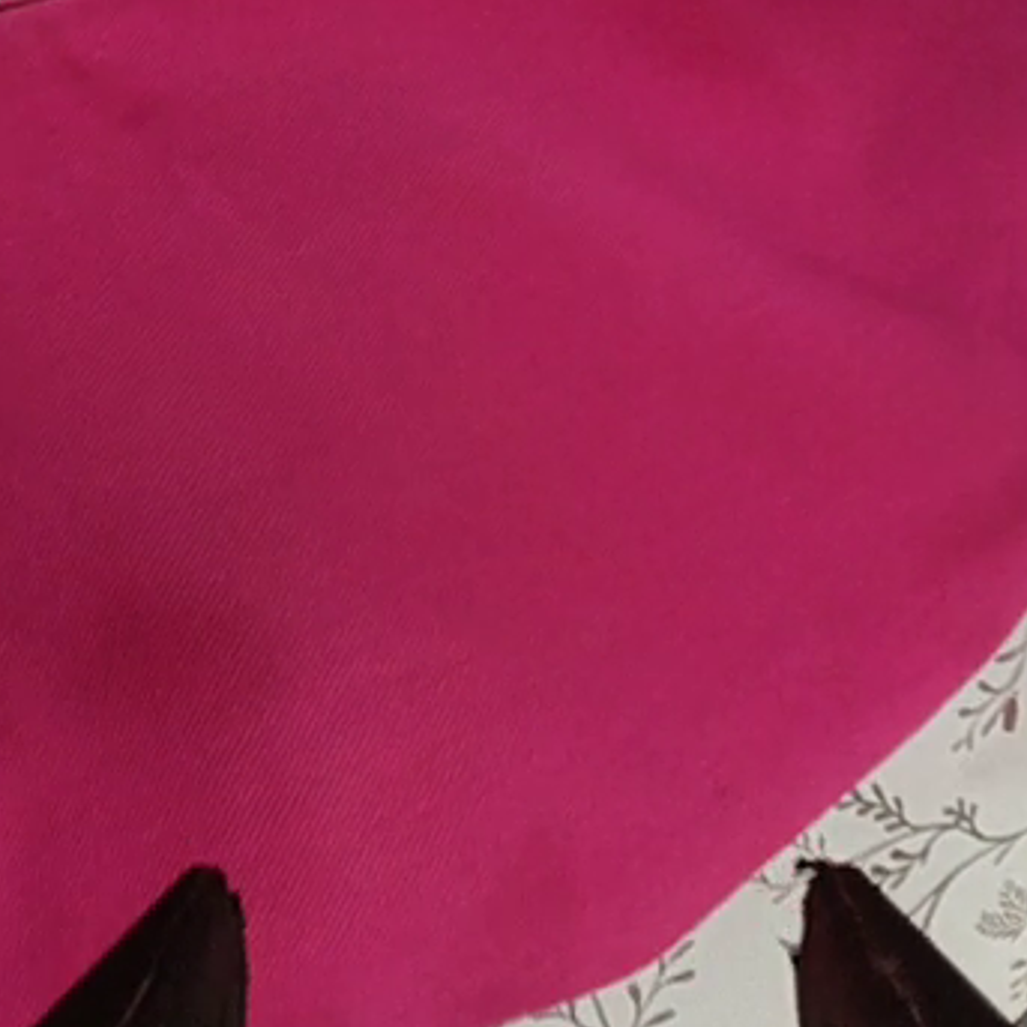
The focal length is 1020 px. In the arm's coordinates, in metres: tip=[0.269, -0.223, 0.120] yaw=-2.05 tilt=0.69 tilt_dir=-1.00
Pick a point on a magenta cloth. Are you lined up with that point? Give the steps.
Magenta cloth: pixel (396, 411)
Going straight down, the gripper lands at: (334, 749)
Error right in the image ~ 0.013 m
Error up in the image ~ 0.063 m
Image right, in the arm's axes = (cos(yaw), sin(yaw)) = (cos(-2.05), sin(-2.05)) = (-0.461, -0.887)
Image up, in the arm's axes = (-sin(yaw), cos(yaw)) = (0.887, -0.461)
Move = error right * image right + error up * image up = 0.013 * (-0.461, -0.887) + 0.063 * (0.887, -0.461) = (0.050, -0.041) m
Target = tip + move = (0.269, -0.223) + (0.050, -0.041) = (0.319, -0.264) m
Length of the move = sqrt(0.050**2 + (-0.041)**2) = 0.065 m
Lined up (within 0.02 m)? 0.065 >= 0.02, so no
